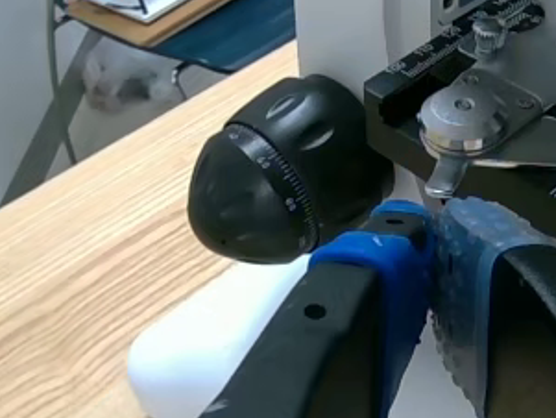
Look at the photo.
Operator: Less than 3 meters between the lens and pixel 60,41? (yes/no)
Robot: Yes
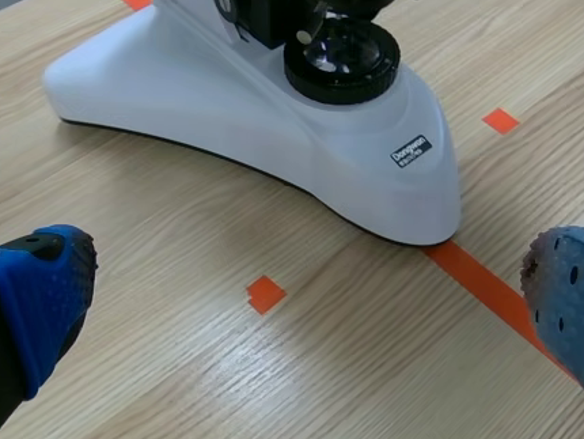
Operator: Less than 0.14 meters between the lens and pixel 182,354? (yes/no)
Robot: No
